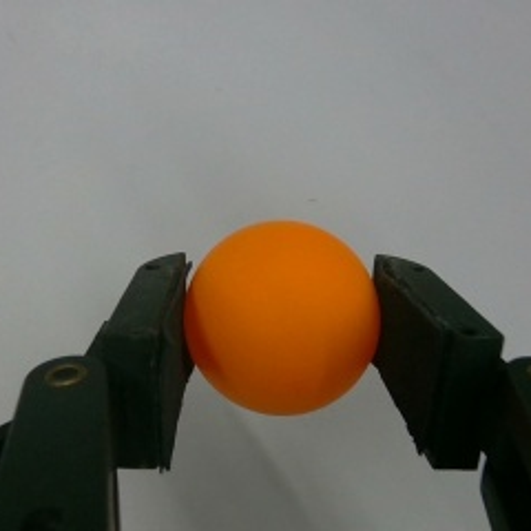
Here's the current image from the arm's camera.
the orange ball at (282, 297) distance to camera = 0.075 m
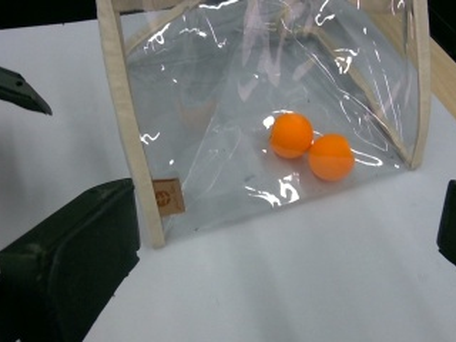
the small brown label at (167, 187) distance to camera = 0.209 m
